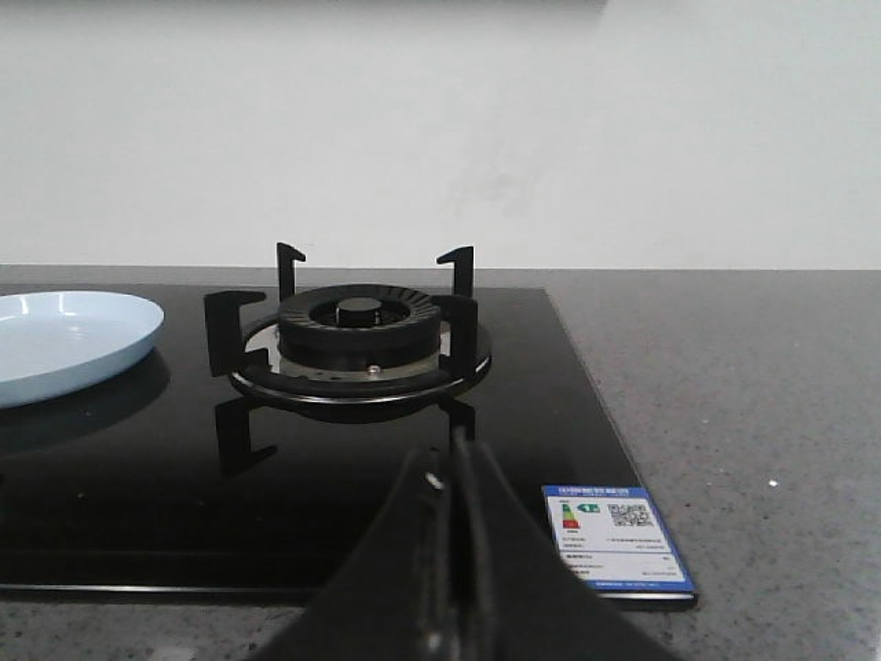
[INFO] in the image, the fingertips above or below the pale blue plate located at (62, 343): below
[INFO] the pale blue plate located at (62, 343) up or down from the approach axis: down
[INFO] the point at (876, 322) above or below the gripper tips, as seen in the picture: above
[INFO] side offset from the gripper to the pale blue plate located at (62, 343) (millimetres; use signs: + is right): -262
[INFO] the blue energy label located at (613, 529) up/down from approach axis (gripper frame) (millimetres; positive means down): 104
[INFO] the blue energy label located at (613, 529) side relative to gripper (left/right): right
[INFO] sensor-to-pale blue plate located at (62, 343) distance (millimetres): 469
